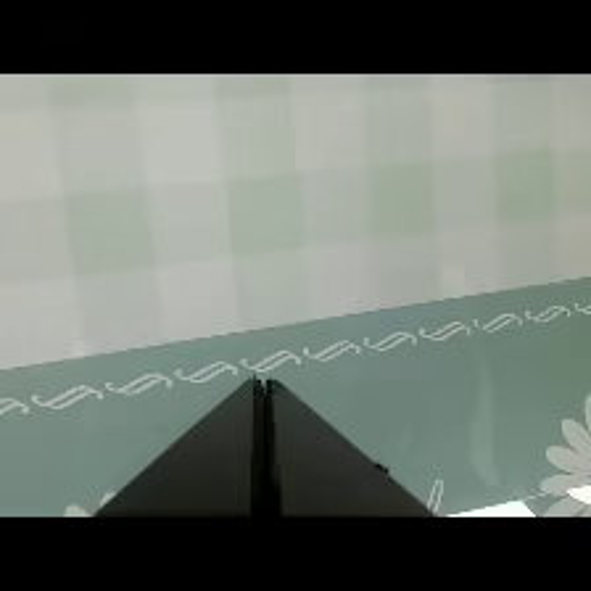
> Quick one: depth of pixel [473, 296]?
36.4 centimetres
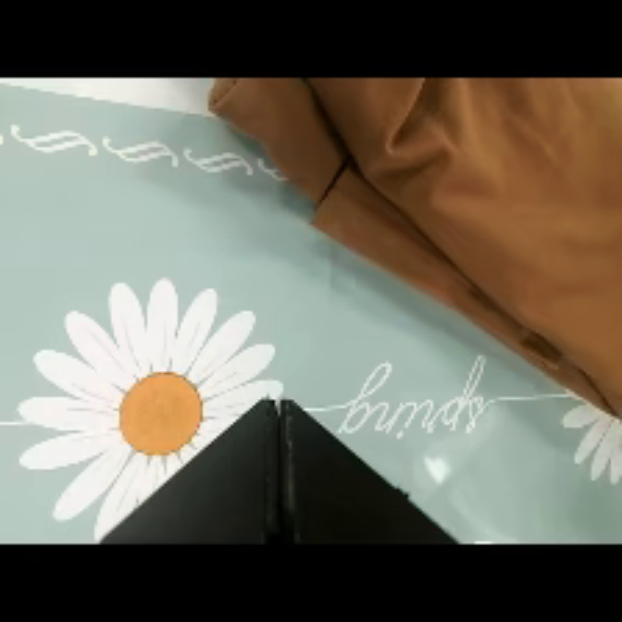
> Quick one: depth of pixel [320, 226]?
31.7 centimetres
